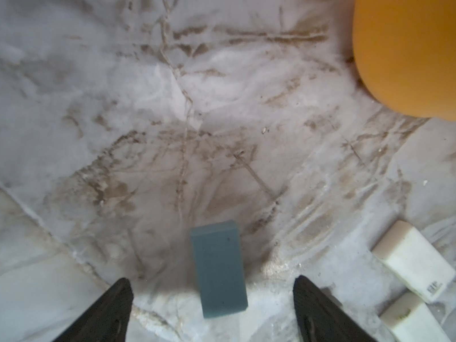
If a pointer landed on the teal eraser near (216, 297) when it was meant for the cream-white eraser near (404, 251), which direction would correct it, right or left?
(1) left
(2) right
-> 2
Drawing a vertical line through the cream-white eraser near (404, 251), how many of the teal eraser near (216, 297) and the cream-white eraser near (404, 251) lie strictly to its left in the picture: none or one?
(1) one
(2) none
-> 1
